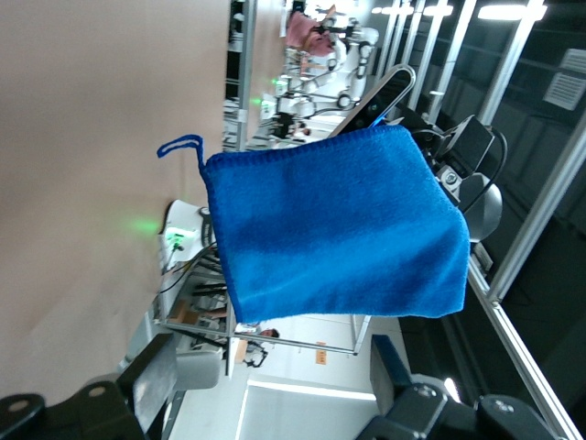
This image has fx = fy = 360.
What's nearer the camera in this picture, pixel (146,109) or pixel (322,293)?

Pixel (322,293).

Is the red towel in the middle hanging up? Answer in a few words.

It's hanging, but it's blue.

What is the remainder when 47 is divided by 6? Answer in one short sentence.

The remainder is 5.

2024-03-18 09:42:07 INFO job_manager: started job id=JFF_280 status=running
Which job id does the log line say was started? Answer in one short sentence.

The job that was started has the id JFF_280.

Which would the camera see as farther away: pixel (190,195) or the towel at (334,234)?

Pixel (190,195).

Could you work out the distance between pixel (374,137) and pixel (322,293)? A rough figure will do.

~130 mm.

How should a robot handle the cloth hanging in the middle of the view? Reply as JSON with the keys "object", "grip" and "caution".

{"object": "cloth", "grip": "pinch it gently near an edge or corner", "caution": "keep it from snagging on nearby parts"}

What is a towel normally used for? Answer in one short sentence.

A towel is normally used for drying or wiping things.

